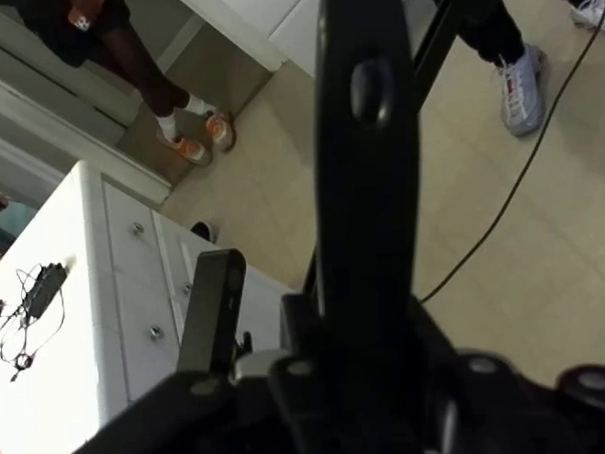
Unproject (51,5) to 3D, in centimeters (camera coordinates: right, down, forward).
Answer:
(-91.4, -80.9, 241.2)

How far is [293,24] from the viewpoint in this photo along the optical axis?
2344 millimetres

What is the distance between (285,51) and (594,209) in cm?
118.2

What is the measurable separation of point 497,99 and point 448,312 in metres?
0.670

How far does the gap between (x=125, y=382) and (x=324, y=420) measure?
3.362 ft

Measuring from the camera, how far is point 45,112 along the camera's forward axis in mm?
2987

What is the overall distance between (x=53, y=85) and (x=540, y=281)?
274.9 cm

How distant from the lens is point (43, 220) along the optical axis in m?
1.545

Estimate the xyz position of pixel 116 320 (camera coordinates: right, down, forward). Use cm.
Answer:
(-33.5, 16.7, 117.6)

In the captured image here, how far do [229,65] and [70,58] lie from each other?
0.987 metres

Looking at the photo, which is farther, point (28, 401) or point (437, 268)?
point (437, 268)

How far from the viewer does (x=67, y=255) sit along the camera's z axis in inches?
52.55

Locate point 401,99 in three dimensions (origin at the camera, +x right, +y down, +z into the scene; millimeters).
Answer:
(18, -23, 127)

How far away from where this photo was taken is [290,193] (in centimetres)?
257.0

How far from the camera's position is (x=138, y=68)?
271.4 centimetres

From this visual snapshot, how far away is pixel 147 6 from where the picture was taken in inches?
142.45

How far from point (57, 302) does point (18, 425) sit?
23.9 cm

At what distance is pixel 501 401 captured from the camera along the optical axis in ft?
0.376

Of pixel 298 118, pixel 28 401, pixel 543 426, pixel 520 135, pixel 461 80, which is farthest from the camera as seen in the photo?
pixel 298 118

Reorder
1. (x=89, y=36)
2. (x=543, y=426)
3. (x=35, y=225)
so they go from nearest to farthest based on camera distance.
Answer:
(x=543, y=426), (x=35, y=225), (x=89, y=36)

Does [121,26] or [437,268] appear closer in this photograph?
[437,268]

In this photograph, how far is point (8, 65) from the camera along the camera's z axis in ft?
10.780
